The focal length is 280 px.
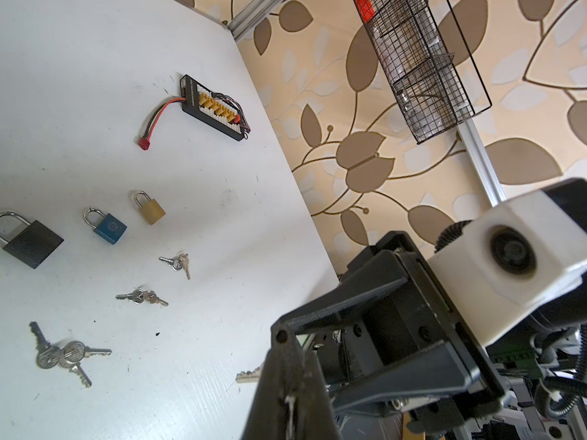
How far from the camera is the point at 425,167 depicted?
0.676m

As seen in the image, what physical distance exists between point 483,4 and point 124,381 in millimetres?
843

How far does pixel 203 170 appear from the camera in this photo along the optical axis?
472 mm

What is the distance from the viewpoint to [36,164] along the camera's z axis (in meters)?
0.280

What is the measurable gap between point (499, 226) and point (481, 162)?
1.941 ft

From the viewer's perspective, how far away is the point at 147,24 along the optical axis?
0.479m

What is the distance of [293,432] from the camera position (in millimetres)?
66

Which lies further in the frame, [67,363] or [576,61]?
[576,61]

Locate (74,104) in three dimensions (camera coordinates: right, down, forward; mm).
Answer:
(-262, -130, 330)

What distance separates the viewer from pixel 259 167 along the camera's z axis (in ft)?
2.032

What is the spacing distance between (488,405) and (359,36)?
73.7cm

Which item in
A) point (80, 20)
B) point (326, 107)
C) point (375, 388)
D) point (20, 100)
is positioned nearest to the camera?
point (375, 388)

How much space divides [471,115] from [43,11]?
2.391 ft

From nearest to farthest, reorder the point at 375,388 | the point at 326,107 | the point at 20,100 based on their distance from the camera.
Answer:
the point at 375,388 < the point at 20,100 < the point at 326,107

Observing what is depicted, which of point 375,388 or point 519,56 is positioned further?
point 519,56

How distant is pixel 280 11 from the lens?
2.421 ft

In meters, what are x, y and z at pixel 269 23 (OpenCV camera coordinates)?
(-0.067, -0.513, 0.757)

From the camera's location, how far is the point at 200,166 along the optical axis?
0.470m

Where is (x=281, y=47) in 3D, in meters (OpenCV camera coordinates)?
(-0.033, -0.449, 0.758)

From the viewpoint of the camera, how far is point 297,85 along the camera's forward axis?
0.764 m

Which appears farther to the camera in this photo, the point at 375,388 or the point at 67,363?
the point at 67,363

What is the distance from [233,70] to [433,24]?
456 mm

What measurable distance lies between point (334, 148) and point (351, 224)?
204mm
